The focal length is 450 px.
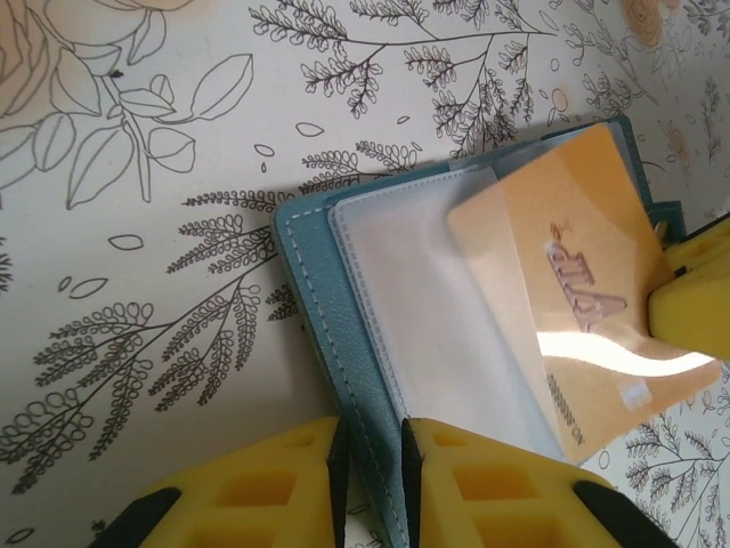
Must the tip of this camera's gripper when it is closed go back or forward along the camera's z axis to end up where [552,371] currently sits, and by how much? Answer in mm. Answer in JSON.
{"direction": "forward", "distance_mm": 33}

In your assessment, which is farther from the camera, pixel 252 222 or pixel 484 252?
pixel 484 252

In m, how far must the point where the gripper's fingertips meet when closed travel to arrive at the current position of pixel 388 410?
0.007

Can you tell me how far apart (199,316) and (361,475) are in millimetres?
49

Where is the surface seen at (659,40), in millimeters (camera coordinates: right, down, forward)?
(144, -115, 217)

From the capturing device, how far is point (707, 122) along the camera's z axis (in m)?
0.238

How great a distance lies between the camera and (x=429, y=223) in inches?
4.39

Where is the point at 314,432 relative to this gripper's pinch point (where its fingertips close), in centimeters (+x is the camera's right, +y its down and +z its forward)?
(-1.2, -0.5, -1.2)

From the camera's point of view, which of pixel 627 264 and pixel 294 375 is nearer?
pixel 294 375

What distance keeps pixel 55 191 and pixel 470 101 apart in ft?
0.367

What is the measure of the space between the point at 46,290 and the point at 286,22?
7.8cm

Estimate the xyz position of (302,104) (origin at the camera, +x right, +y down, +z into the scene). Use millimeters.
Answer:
(-16, -40, 105)

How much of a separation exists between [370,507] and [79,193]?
8.8 cm

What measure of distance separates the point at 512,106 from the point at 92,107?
122 millimetres

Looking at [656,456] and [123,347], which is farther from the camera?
[656,456]

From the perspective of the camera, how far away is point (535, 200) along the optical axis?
12.1 centimetres

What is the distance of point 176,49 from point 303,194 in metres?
0.039

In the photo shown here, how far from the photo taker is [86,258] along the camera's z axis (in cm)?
7.8

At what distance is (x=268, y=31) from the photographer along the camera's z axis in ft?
0.335

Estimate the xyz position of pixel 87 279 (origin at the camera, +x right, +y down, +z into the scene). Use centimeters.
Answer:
(-4.9, 0.1, 7.7)

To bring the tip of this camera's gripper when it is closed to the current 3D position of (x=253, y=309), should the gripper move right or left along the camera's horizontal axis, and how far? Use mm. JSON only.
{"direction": "left", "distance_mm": 26}

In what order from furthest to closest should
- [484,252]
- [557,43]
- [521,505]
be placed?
1. [557,43]
2. [484,252]
3. [521,505]

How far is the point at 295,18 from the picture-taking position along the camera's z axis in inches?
4.19

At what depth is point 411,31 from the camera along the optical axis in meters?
0.127

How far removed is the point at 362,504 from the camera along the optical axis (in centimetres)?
10.0

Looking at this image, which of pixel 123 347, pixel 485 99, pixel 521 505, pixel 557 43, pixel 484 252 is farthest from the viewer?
pixel 557 43

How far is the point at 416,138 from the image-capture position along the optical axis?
123mm
